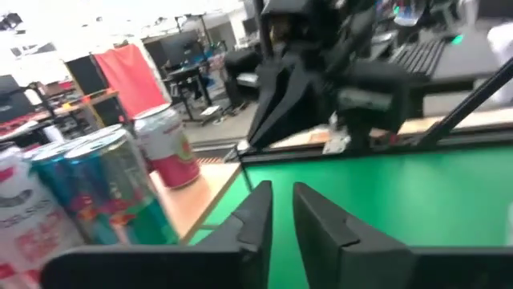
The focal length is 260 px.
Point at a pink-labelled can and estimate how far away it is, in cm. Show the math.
Pixel: (164, 144)
Opposite edges: (151, 108), (180, 185)
Size in pixels = √((180 - 151)² + (185 - 108)²) = 82 px
Actual size ≈ 12.3 cm
Distance = focal length · actual size / size in pixels = 260 · 12.3 / 82 = 39.0 cm
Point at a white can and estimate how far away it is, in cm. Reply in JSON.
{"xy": [38, 229], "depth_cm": 23.5}
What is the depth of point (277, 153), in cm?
74.1
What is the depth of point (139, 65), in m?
4.847
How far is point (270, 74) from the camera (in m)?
0.237
